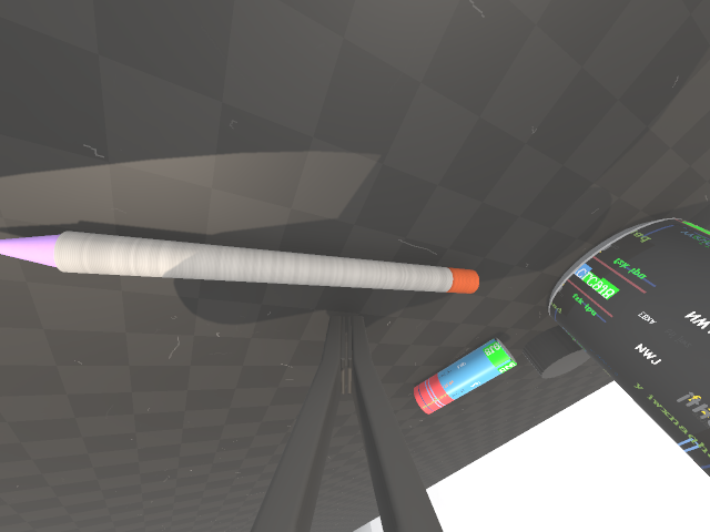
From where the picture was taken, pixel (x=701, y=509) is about 42 cm away.
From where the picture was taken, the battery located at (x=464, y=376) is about 16 cm away.
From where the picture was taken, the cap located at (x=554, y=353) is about 17 cm away.
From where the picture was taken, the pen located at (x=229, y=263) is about 8 cm away.
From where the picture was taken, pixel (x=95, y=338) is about 9 cm away.
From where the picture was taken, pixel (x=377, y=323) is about 13 cm away.
